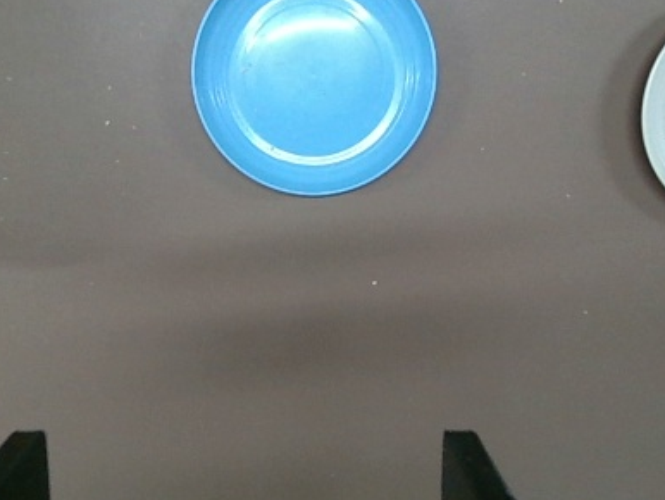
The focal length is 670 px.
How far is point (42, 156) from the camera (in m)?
0.58
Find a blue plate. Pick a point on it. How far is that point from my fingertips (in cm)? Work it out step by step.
Where the fingertips would meet: pixel (247, 444), depth ≈ 16.4 cm
Blue plate: pixel (312, 54), depth ≈ 55.6 cm
Forward = object depth − fingertip depth = 55.6 − 16.4 = 39.2 cm
Right of the fingertips ≈ 2.9 cm
Down from the fingertips ≈ -17.7 cm
Distance = √(forward² + right² + down²) = √(39.2² + 2.9² + (-17.7)²) = 43.1 cm
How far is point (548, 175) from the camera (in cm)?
58.0
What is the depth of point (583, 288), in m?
0.59
